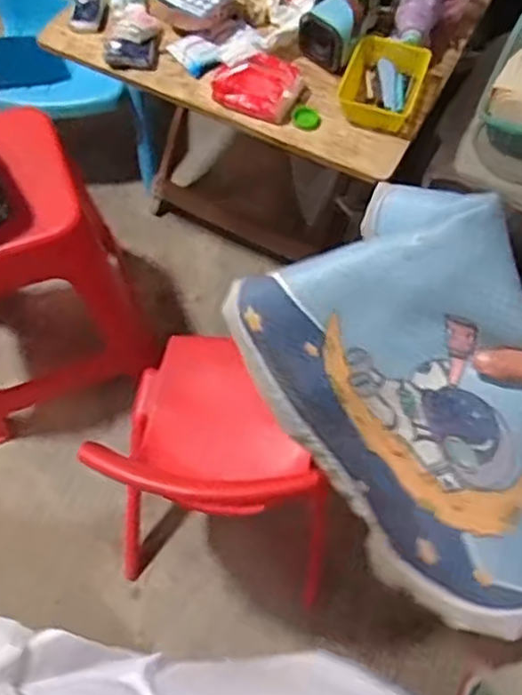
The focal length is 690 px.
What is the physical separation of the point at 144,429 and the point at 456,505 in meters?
0.603

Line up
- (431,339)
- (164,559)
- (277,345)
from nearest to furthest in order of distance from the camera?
(431,339), (277,345), (164,559)

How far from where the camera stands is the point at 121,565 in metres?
1.243

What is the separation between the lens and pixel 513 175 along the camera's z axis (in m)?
1.114

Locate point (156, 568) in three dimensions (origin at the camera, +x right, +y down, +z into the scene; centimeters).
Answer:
(-17.4, 36.4, 123.7)

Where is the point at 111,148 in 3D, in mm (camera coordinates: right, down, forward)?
(-364, -493, 1658)

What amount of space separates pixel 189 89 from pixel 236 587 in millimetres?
825

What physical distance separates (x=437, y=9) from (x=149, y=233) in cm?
79.4

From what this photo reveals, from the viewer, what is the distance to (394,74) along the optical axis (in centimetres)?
103.3

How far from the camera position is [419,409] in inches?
22.70

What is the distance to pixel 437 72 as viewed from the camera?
107.2 centimetres

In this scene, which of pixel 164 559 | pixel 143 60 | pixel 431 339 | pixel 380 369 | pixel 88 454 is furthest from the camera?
pixel 164 559

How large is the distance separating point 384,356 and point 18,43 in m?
1.194

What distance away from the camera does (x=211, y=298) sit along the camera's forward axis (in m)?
1.520

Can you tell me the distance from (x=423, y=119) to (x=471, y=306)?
24.79 inches

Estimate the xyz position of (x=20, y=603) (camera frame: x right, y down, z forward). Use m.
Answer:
(-0.396, 0.412, 1.220)

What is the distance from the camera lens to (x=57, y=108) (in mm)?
1407

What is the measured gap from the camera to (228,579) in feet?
4.054

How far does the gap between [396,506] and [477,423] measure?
0.176 metres

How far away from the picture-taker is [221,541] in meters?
1.221

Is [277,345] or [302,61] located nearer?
[277,345]

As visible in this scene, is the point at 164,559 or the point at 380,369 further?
the point at 164,559

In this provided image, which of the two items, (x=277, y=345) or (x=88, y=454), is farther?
(x=88, y=454)
